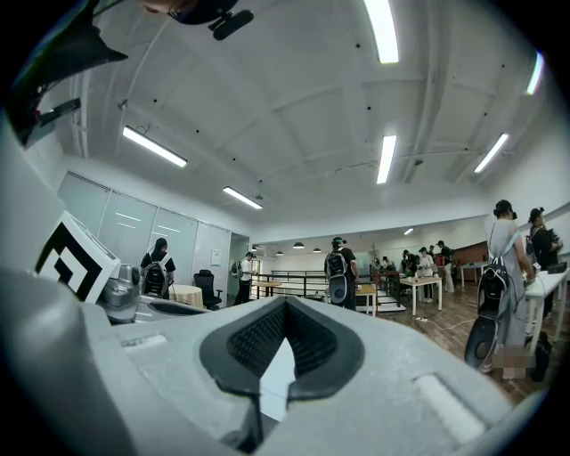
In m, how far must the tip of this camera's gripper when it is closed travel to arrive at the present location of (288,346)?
0.39

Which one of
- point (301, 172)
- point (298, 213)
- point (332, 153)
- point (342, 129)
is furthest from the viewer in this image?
point (298, 213)

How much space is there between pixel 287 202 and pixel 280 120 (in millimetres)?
2805

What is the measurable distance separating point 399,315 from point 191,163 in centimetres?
601.5

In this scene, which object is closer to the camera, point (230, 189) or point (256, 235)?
point (230, 189)

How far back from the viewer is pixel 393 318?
208.9 cm

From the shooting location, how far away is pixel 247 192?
4155mm

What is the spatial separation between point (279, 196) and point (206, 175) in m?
2.38

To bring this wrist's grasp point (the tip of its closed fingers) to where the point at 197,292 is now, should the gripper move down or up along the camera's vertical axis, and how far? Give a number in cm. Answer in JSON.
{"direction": "down", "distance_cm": 108.3}

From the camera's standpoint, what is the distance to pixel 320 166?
3160 millimetres

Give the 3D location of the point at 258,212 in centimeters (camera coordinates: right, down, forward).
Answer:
(-107.4, -63.9, 511.1)

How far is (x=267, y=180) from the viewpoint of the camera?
3738mm

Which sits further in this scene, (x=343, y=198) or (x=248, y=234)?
(x=248, y=234)

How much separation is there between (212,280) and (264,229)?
2.44 metres

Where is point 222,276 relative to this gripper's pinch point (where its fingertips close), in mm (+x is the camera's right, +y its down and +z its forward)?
(-1856, 1330, 3456)

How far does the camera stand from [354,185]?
366.4 centimetres

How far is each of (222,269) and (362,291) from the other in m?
3.62

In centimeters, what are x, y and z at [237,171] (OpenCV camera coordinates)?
(-128.3, -150.4, 323.9)

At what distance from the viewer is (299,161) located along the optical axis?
3.03m

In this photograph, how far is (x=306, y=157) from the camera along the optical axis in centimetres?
288.2

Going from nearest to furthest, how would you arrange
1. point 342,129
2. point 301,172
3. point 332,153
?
point 342,129 < point 332,153 < point 301,172

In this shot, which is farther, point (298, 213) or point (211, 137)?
point (298, 213)

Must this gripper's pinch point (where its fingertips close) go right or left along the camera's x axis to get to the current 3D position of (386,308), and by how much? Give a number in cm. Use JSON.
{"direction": "right", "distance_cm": 248.6}

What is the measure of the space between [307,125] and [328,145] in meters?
0.66

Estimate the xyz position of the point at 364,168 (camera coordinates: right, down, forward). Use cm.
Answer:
(198.3, -152.7, 296.0)

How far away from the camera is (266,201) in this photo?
477.4 centimetres

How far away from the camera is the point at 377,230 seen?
3184 millimetres
